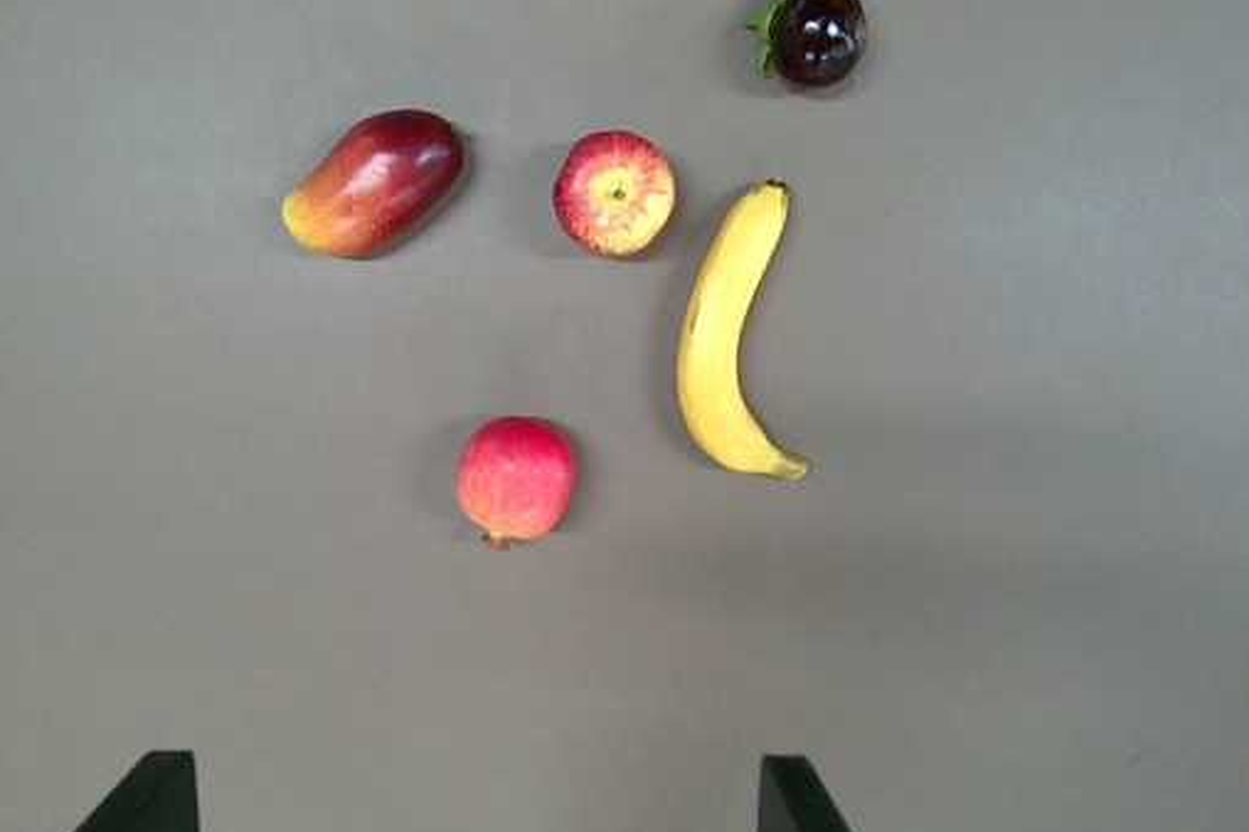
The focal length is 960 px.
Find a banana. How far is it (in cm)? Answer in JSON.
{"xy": [718, 419], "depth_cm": 60.6}
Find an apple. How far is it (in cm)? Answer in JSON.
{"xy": [614, 193], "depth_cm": 56.0}
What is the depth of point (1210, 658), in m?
0.65
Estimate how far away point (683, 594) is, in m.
0.67
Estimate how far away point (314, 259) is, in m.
0.64
